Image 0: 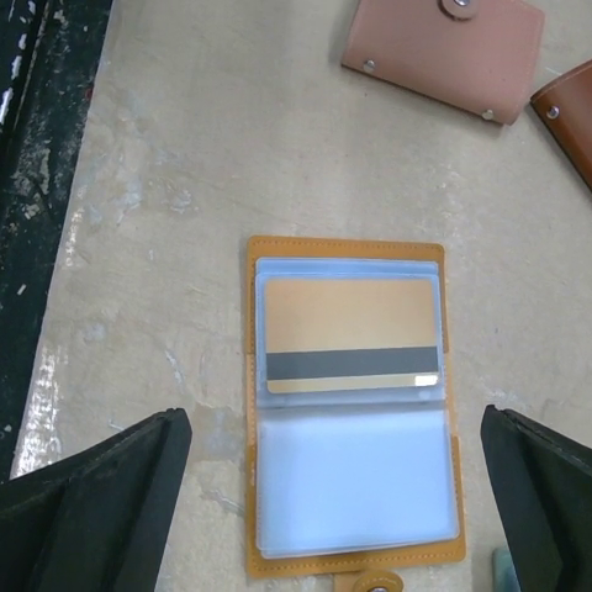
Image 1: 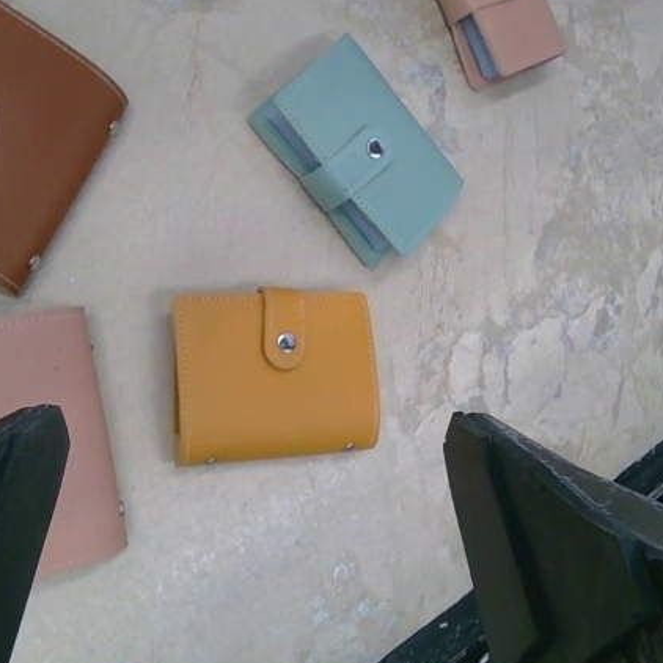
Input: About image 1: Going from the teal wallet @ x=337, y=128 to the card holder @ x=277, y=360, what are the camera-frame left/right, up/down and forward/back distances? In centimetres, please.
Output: left 3.0 cm; down 11.5 cm; back 2.0 cm
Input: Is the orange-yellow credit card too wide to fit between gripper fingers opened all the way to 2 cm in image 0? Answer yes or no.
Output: yes
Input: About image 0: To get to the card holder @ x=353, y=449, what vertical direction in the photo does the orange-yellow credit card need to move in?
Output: down
